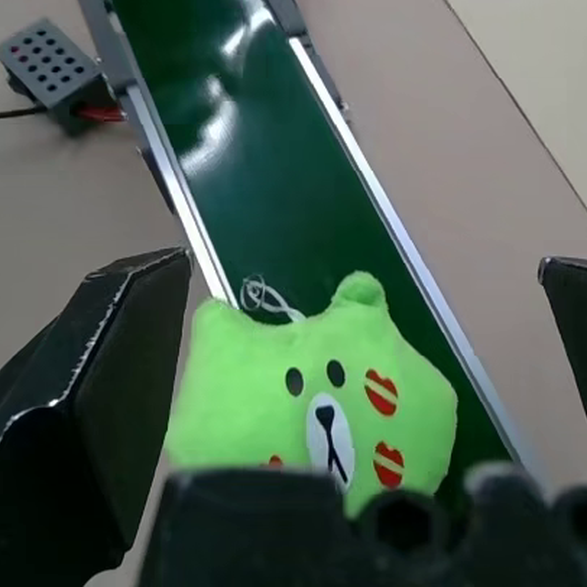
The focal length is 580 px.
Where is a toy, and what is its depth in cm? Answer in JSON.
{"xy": [330, 392], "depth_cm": 18.9}
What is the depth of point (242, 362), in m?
0.192
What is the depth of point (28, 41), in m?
0.349
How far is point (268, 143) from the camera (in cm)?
29.9
